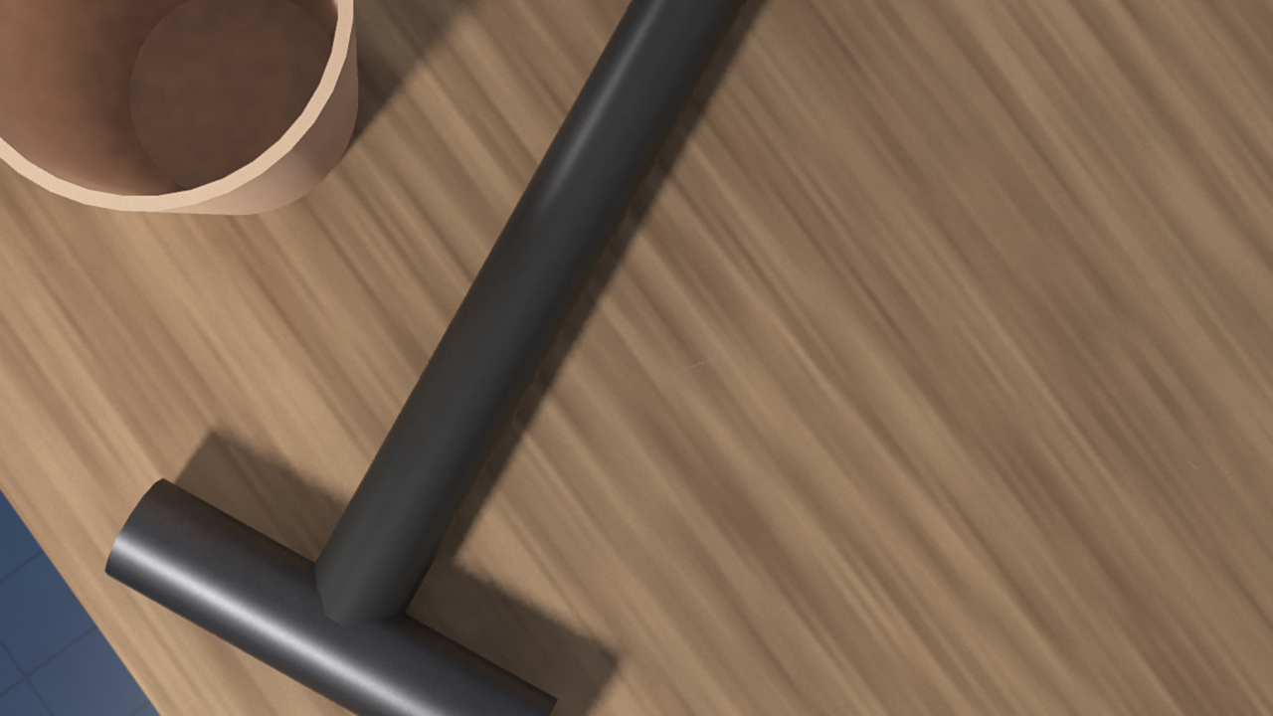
Query: Of the two, the spot at x=59, y=583 and the spot at x=409, y=410, which is closest to the camera?
Result: spot at x=409, y=410
Query: Estimate the camera's range to the spot at x=100, y=641. (in millimetres)
Result: 1385
Query: Please give distance of the spot at x=59, y=583 from the spot at x=100, y=641. (in millimetres)
Result: 46
Query: Next: depth of the spot at x=88, y=628 minus depth of the spot at x=82, y=46. (in millimetres)
Result: 870
